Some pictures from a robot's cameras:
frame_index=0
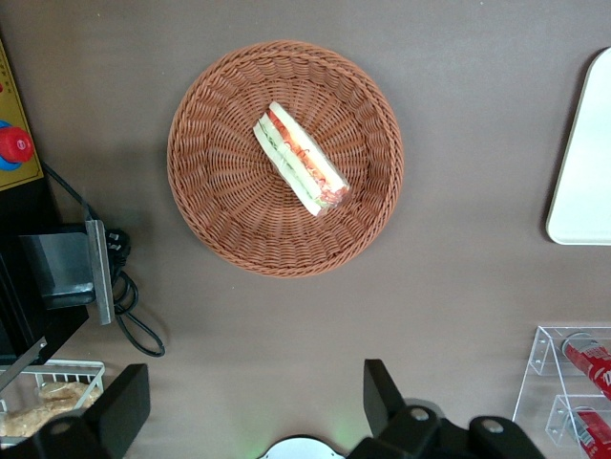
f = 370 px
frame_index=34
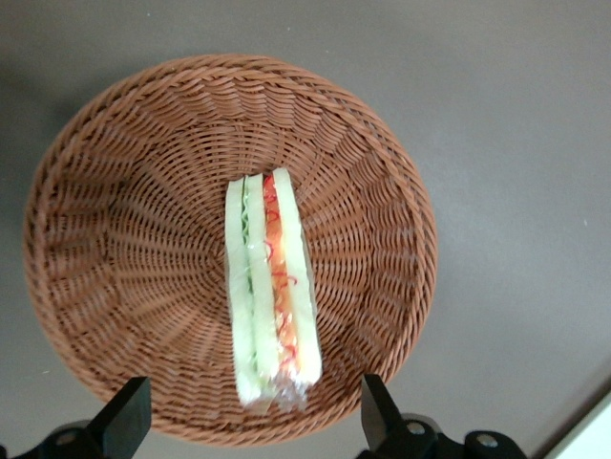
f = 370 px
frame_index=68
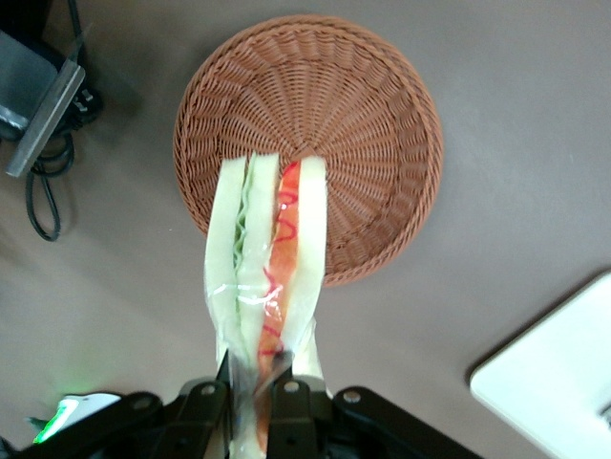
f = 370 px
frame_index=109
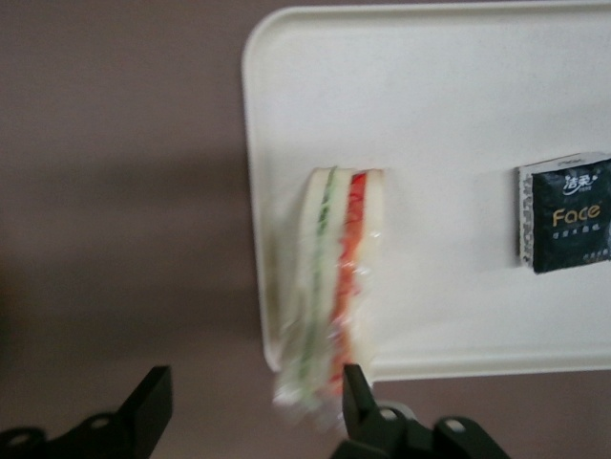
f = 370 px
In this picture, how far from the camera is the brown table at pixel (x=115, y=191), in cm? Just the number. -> 26.1
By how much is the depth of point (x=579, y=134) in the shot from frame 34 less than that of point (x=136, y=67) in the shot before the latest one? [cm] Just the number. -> 12.4
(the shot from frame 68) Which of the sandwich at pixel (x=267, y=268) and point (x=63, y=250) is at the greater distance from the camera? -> point (x=63, y=250)
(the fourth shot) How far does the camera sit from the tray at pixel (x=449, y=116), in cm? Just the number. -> 25.1
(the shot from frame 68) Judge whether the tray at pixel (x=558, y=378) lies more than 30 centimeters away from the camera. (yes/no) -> Yes
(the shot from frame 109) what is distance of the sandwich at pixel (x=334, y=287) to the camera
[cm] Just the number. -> 21.2
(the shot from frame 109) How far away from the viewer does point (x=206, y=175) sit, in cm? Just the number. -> 25.9
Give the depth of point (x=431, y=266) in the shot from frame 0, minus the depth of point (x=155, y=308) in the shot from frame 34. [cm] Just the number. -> 26.1
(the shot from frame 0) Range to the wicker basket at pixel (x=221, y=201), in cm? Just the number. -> 52.0
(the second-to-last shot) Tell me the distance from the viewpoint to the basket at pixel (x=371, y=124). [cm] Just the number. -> 41.7
